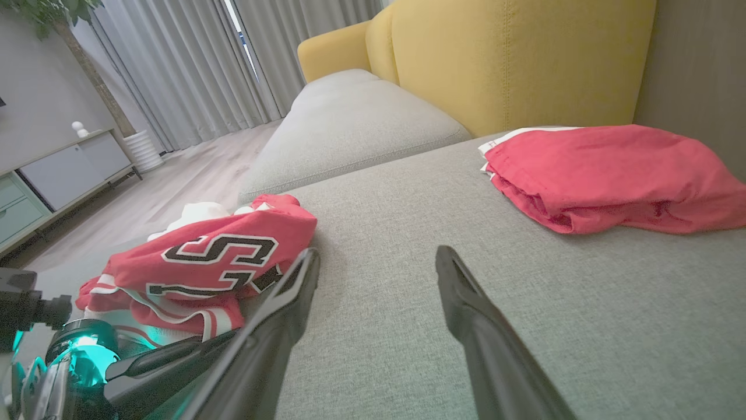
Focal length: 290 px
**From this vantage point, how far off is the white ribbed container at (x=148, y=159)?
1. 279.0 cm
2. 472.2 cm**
1

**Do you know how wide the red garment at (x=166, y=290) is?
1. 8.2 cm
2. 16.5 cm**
1

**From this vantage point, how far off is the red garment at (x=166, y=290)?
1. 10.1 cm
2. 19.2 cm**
2

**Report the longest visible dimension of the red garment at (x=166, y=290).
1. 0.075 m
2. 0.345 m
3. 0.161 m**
3

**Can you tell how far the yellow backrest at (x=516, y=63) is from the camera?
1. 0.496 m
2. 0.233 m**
1

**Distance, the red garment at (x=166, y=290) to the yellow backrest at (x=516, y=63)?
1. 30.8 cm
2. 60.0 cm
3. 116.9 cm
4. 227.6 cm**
2

